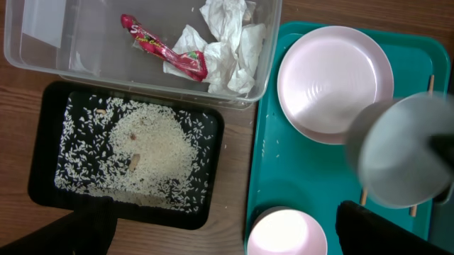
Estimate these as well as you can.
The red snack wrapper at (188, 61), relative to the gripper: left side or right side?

Pretty sure it's left.

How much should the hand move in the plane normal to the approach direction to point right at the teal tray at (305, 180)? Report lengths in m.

Go 0.130 meters to the right and 0.176 meters down.

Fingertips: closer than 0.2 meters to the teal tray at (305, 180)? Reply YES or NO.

NO

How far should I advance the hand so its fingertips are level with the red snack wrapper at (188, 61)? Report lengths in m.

Something like 0.281 meters.

